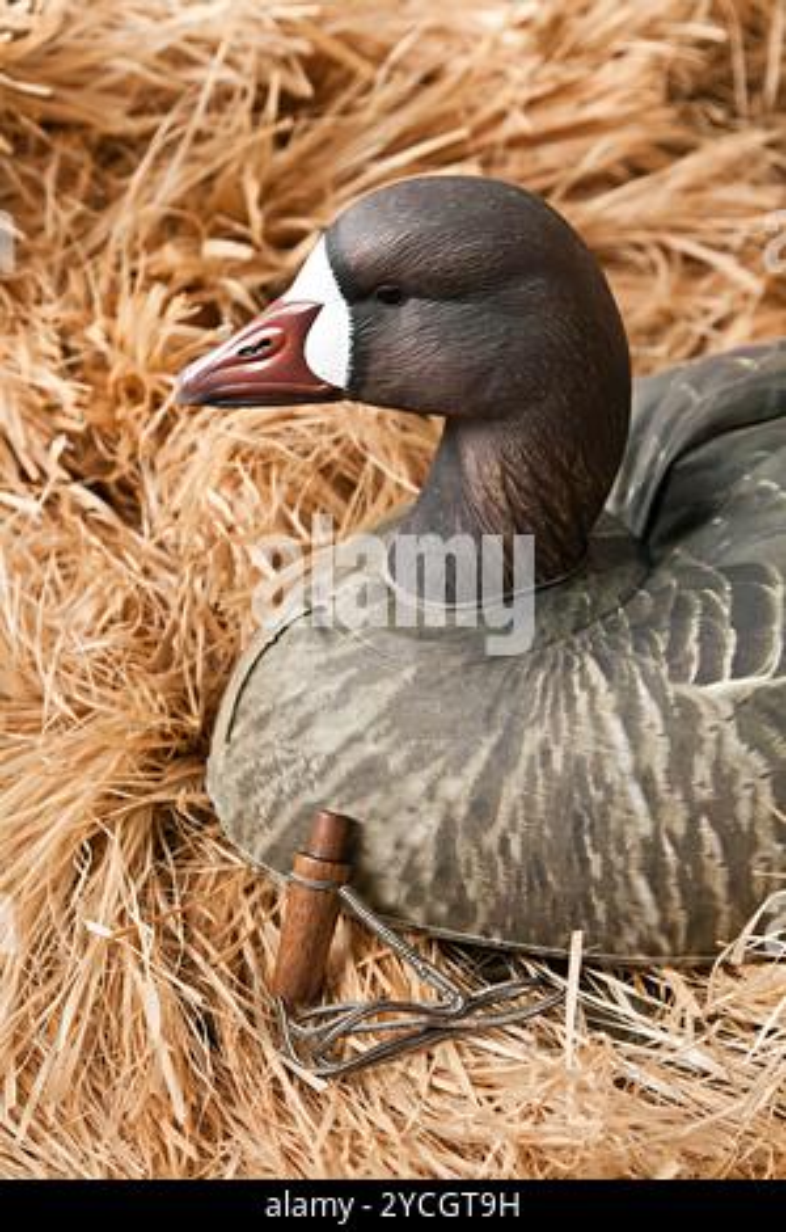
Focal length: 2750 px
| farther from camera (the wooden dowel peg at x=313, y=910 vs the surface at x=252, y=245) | the surface at x=252, y=245 |
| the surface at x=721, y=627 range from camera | 79.6 centimeters |
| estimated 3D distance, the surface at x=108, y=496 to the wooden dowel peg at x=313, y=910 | 24.9 centimeters |
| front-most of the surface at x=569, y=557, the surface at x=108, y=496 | the surface at x=569, y=557 |
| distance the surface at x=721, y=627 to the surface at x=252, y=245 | 33.1 centimeters |
